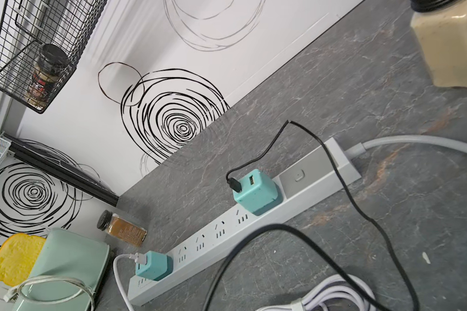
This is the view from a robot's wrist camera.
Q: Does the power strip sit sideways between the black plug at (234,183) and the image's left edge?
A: no
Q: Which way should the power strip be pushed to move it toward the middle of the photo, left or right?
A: left
